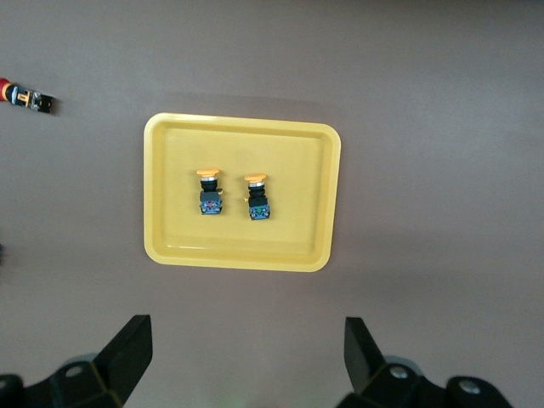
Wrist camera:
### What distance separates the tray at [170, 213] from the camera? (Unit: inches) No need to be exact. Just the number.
24

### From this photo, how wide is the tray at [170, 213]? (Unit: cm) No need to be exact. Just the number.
33

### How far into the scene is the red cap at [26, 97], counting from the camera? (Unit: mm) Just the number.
539

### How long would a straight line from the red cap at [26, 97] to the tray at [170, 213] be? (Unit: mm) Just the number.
300

